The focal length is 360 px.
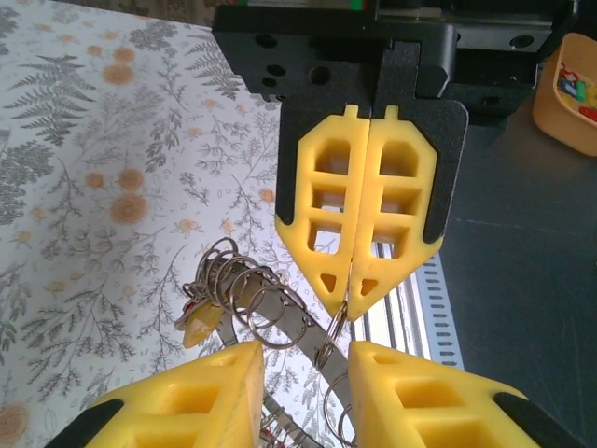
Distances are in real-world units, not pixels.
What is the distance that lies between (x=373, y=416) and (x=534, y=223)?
1.890 feet

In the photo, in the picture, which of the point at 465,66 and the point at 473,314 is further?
the point at 473,314

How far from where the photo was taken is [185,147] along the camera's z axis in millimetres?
471

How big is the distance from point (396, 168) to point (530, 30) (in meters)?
0.052

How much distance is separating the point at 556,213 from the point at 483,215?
0.134 meters

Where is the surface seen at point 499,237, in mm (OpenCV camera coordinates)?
(281, 18, 513)

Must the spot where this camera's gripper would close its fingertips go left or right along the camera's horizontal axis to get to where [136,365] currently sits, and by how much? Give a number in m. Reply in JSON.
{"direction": "left", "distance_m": 0.160}

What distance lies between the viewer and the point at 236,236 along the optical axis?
0.429 m

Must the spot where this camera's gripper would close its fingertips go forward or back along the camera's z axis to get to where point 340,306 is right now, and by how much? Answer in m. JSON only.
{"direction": "forward", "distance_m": 0.020}

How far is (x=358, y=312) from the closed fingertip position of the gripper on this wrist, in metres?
0.027

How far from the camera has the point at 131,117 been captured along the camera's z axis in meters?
0.475

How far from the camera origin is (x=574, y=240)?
54.0cm

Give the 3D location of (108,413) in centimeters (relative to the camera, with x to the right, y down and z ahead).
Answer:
(-3.2, 3.2, 6.0)

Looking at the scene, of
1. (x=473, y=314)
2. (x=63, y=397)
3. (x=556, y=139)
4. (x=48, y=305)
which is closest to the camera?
(x=63, y=397)

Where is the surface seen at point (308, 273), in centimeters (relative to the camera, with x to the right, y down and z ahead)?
(0.2, 1.5, 11.3)

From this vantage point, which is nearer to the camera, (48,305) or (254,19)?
(254,19)

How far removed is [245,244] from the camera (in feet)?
1.403

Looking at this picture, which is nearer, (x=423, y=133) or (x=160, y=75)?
(x=423, y=133)

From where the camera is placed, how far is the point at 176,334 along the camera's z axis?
366mm

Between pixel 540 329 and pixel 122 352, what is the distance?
49.0 centimetres

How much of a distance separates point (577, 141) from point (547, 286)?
0.291 m

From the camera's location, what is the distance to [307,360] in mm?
382

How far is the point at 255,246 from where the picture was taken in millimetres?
428

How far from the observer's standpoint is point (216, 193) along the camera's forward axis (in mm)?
450

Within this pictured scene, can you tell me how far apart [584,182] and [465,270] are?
319 millimetres

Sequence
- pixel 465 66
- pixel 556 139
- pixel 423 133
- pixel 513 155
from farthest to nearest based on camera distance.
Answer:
1. pixel 556 139
2. pixel 513 155
3. pixel 465 66
4. pixel 423 133

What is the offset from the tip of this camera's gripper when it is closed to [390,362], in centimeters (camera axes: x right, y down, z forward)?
(1.7, -0.5, -1.6)
